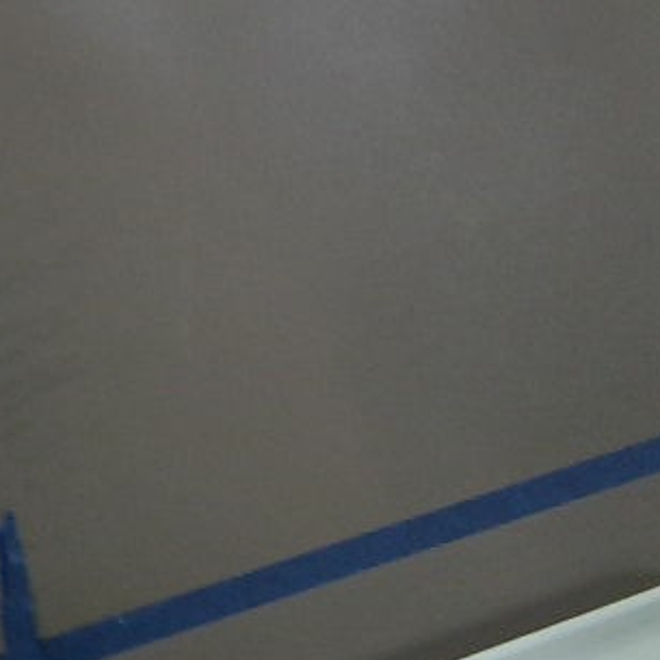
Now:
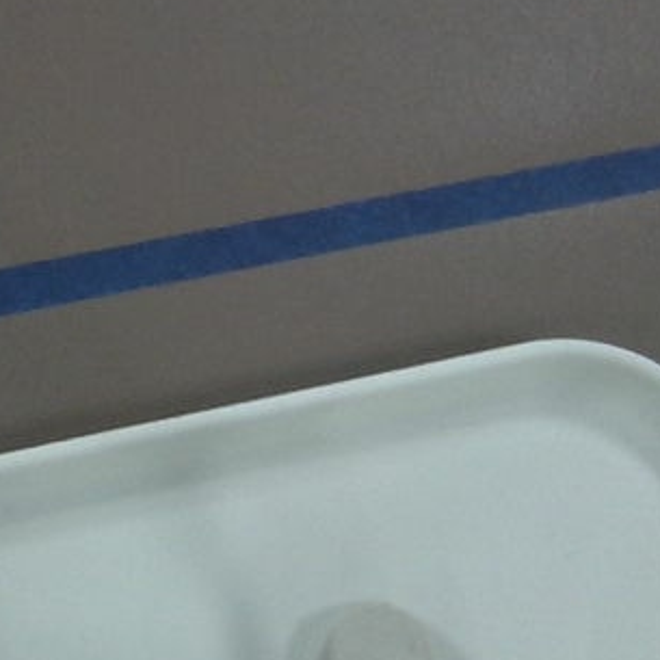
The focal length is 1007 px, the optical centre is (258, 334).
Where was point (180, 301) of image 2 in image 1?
[411, 571]
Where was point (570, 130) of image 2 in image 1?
[655, 413]
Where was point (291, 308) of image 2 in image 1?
[488, 567]
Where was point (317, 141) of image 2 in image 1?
[484, 441]
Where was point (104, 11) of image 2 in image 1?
[320, 360]
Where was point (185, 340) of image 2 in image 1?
[419, 599]
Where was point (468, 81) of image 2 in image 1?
[580, 384]
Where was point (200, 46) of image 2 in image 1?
[391, 379]
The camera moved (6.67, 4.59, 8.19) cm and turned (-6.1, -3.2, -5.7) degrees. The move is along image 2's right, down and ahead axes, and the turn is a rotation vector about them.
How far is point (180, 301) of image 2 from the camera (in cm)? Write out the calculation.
In image 1: (411, 571)
Lens distortion: small
Corrected for the turn = (411, 571) rotated by (6.1, 3.2, 5.7) degrees = (447, 479)
Shift in x = 447 - 180 = 267 px
Pixels from centre = 447 - 258 = 189 px
Depth = (focal length × move right - pixels from centre × move ahead) / shift = (1007 × 6.67 - 189 × 8.19) / 267 = (6716.69 - 1547.91) / 267 = 5168.78 / 267 = 19.4 cm
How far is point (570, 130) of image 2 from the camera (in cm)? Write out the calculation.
In image 1: (655, 413)
Lens distortion: small
Corrected for the turn = (655, 413) rotated by (6.1, 3.2, 5.7) degrees = (715, 349)
Shift in y = 349 - 130 = 219 px
Pixels from centre = 349 - 334 = 15 px
Depth = (focal length × move down - pixels from centre × move ahead) / shift = (1007 × 4.59 - 15 × 8.19) / 219 = (4622.13 - 122.85) / 219 = 4499.28 / 219 = 20.5 cm
